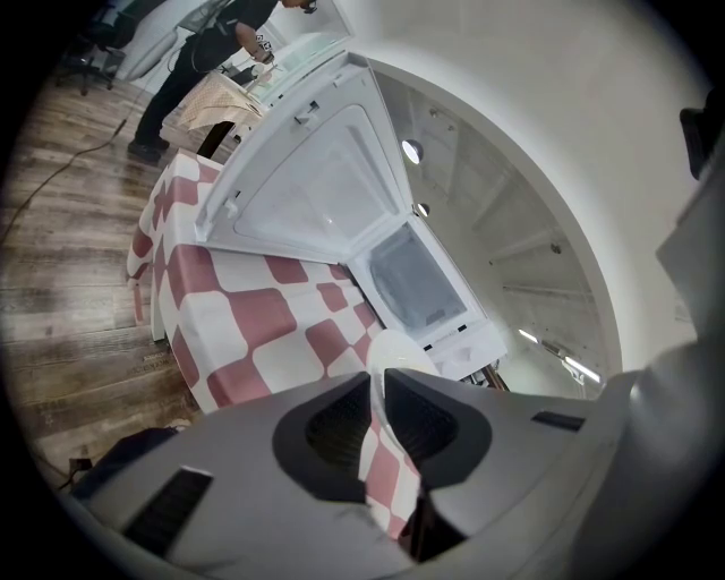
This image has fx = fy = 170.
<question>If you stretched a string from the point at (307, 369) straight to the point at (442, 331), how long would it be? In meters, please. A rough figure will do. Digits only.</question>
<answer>0.34</answer>
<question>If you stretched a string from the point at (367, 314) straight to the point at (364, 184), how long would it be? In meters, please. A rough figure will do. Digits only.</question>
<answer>0.32</answer>
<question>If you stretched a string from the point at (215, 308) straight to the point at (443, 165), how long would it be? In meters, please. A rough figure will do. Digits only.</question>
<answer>4.44</answer>
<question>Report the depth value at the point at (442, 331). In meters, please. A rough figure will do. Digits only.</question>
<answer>0.42</answer>
